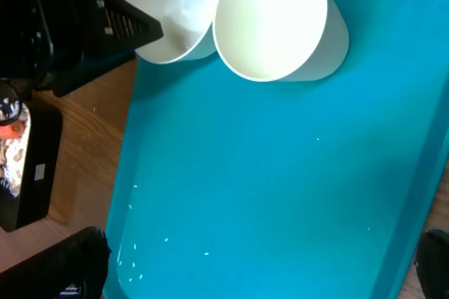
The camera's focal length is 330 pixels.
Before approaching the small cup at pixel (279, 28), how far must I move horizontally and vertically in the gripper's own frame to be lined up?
right by 0.4 in / up by 1.6 in
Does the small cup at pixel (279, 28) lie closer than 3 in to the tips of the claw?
no
